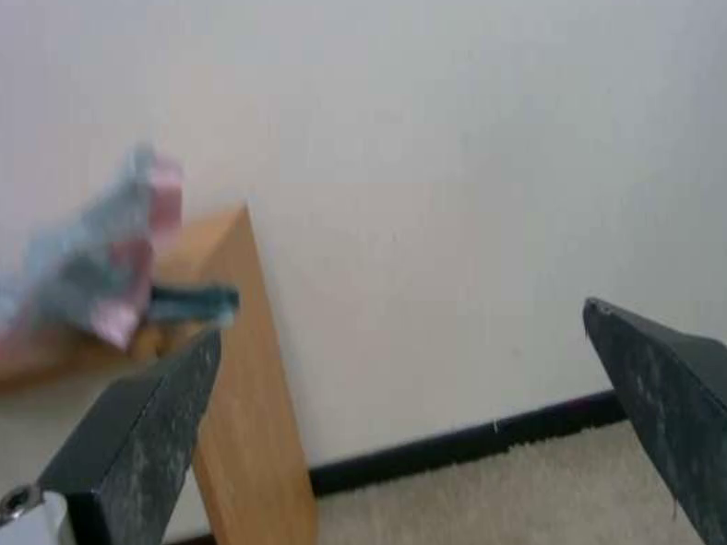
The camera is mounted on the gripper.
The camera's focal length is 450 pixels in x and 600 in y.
When the bag @ (81, 268) and the spot at pixel (619, 454) are compared by camera distance, the farther is the spot at pixel (619, 454).
Depth-wise, of the spot at pixel (41, 78) and the spot at pixel (598, 470), the nearer is the spot at pixel (41, 78).
From the lens, the spot at pixel (156, 192) is about 15.0 inches away.
